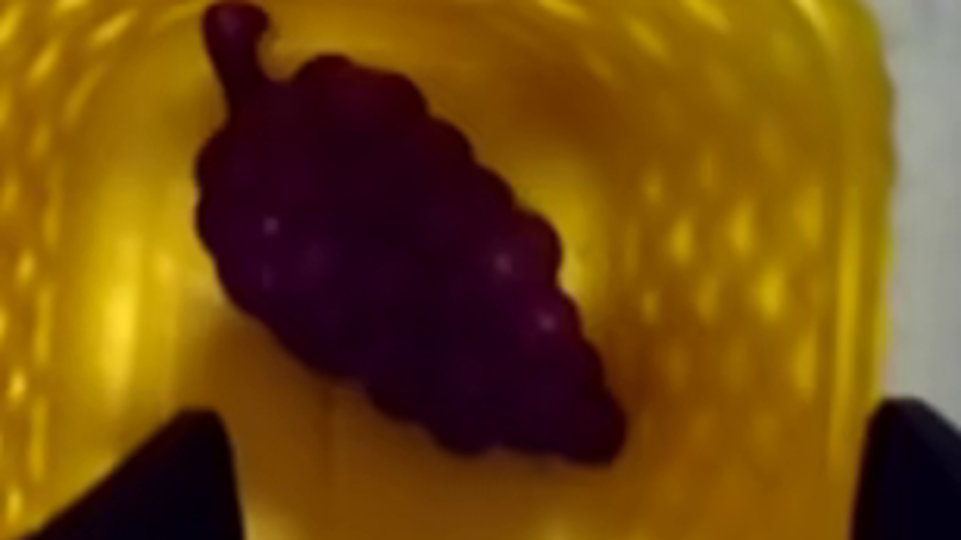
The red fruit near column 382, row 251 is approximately 5.7 cm in width.
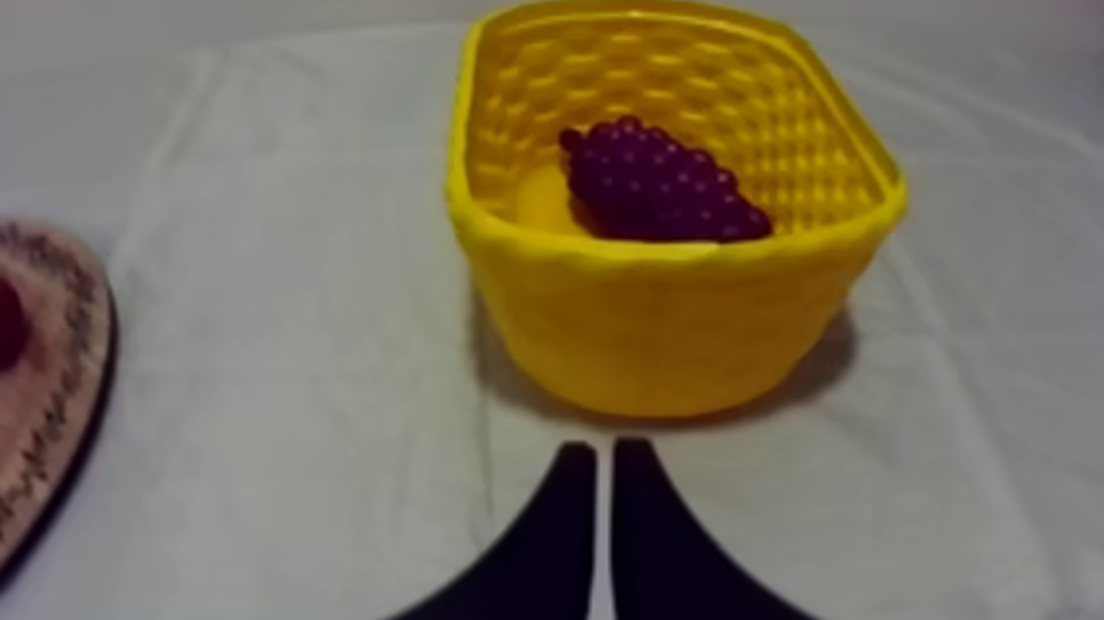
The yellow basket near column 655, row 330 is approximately 16.2 cm in width.
